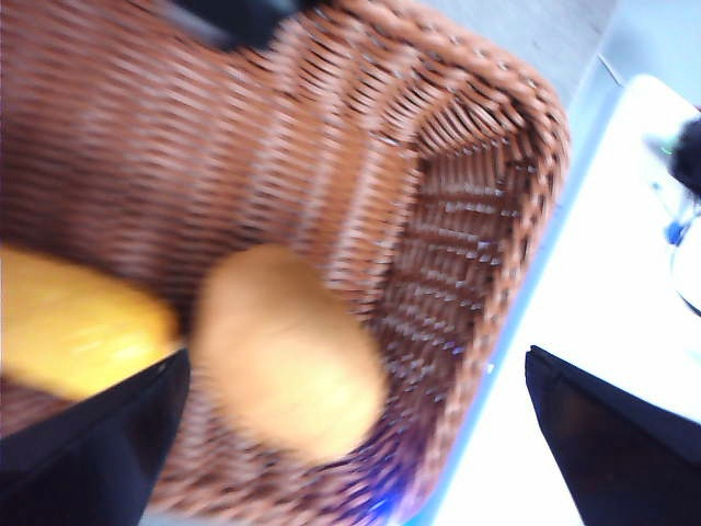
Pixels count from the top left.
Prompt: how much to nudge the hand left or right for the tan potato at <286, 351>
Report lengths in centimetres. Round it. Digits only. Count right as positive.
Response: -3

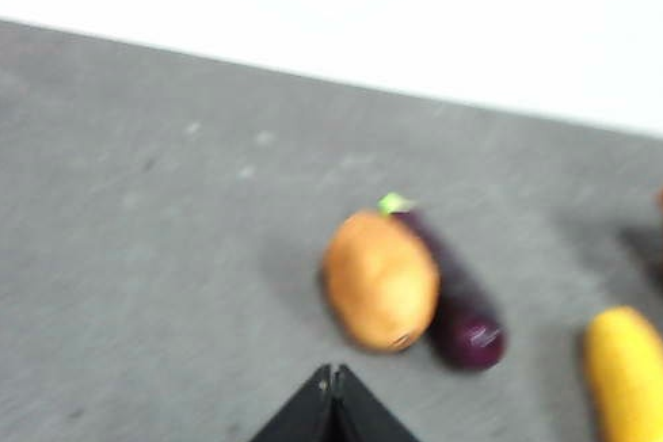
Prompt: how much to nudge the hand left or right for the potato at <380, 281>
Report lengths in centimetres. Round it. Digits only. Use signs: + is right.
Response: 3

